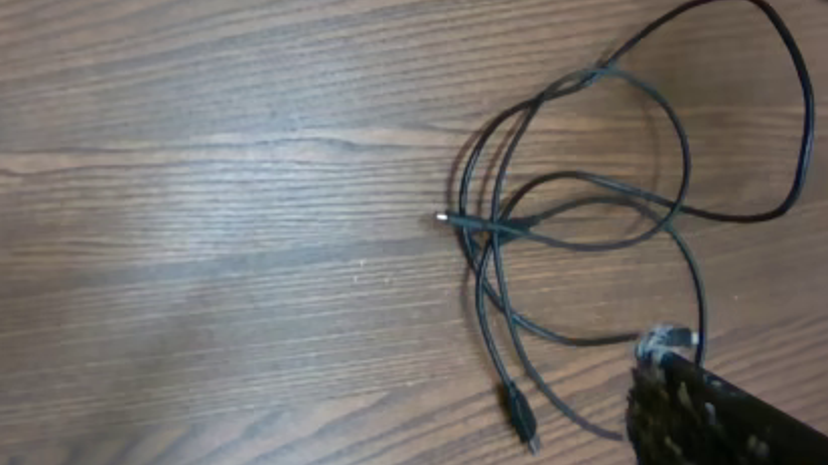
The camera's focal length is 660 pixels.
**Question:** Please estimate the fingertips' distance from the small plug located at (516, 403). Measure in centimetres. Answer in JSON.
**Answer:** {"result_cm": 36.4}

